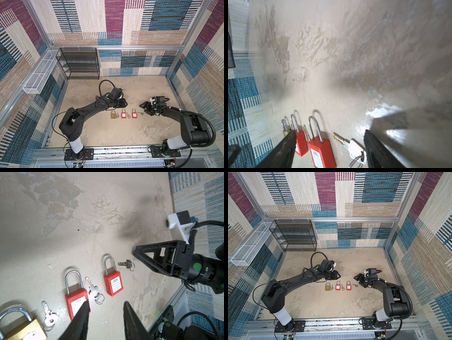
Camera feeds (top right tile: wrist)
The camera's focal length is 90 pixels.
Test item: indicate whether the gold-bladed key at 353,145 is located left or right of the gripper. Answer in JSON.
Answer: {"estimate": "right"}
